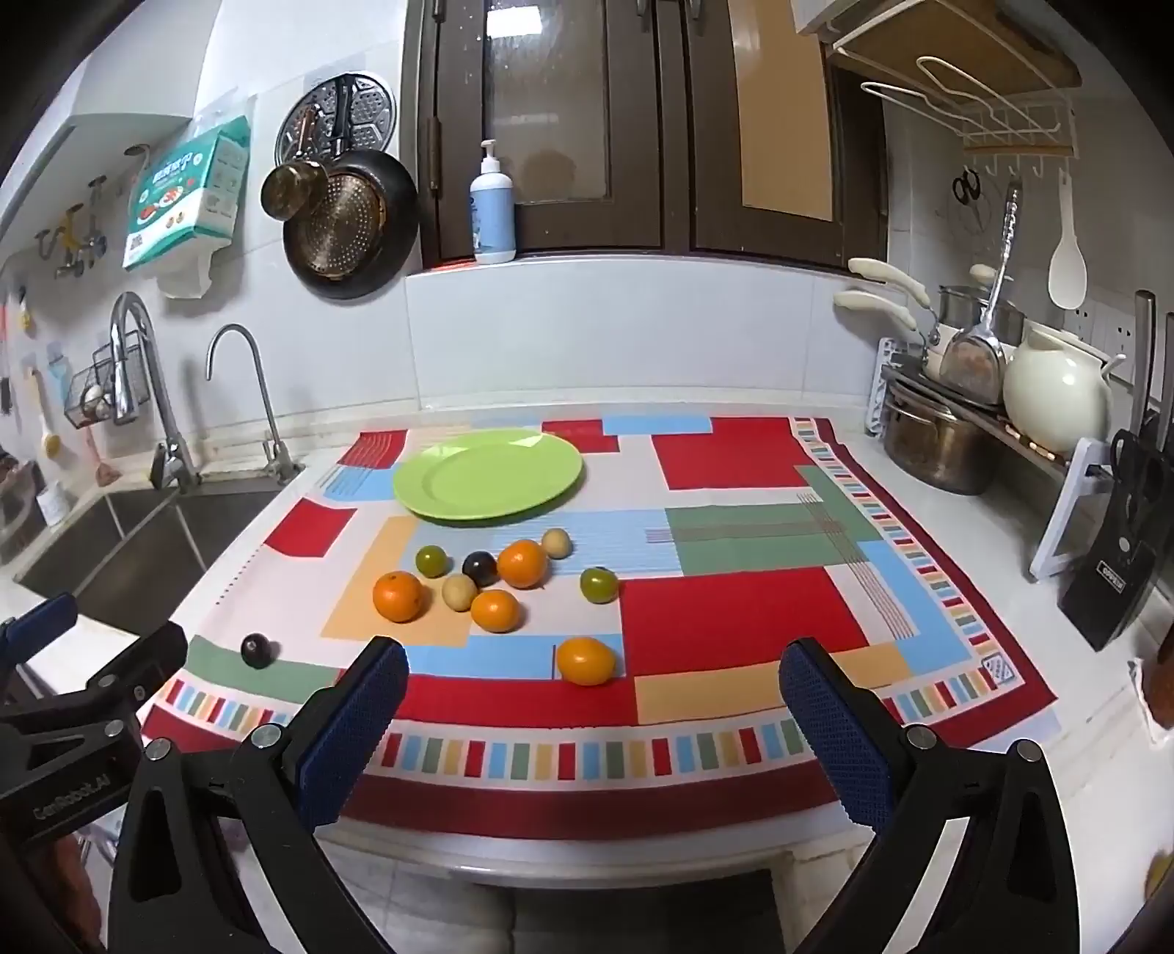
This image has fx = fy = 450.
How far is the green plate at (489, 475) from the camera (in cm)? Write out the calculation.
True size: about 21.9 cm
Edge pixels: (393, 490), (583, 459)
Size in the image = sqrt((583 - 393)^2 + (490 - 459)^2) = 193 px
Distance from the camera = focal length * true size / size in the image = 450 * 21.9 / 193 = 51.1 cm
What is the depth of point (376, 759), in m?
0.217
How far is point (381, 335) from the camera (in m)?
0.577
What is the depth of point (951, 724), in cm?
20.7
